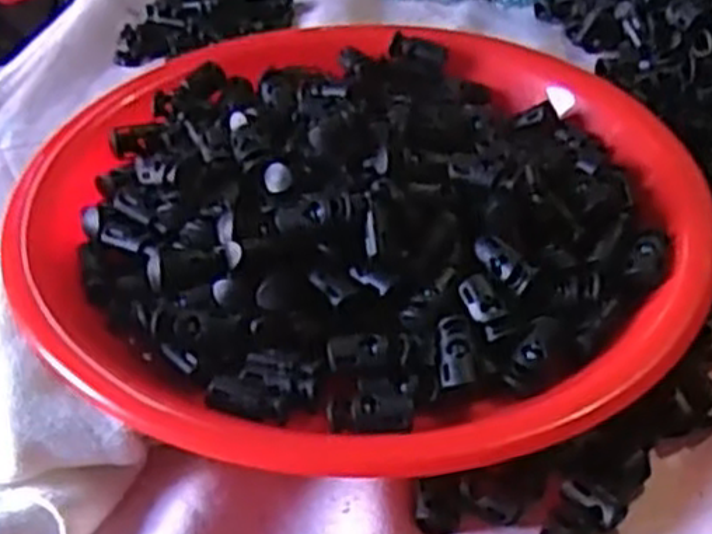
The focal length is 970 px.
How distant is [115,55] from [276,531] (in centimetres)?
27.6

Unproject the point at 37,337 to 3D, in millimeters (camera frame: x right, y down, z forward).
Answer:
(-105, 23, 321)

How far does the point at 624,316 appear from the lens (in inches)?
13.04

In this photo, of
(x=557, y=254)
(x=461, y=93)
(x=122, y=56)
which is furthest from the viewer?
(x=122, y=56)

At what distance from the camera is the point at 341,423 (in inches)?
12.03

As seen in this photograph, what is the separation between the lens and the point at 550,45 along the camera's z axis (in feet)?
1.623

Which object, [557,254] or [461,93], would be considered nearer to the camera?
[557,254]

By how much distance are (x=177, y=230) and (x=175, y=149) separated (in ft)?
0.155

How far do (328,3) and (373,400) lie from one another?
0.271 m

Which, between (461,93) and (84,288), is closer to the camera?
(84,288)

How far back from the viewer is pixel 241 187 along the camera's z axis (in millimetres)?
358

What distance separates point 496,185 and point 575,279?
44 mm

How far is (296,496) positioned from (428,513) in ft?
0.144

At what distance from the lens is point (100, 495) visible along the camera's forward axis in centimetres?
31.0

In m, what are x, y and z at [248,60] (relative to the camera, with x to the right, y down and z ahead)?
(-0.048, -0.093, 0.446)

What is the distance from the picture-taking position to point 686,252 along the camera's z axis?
1.129 feet

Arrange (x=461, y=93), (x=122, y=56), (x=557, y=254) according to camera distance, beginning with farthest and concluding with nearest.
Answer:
(x=122, y=56) > (x=461, y=93) > (x=557, y=254)

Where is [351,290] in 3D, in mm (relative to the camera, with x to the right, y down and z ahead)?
(-2, 8, 336)

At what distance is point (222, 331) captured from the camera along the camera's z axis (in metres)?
0.327

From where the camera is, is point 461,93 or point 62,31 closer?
point 461,93

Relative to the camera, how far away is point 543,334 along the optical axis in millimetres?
323

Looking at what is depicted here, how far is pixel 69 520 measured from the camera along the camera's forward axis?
0.977 feet

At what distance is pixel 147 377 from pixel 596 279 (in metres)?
0.157
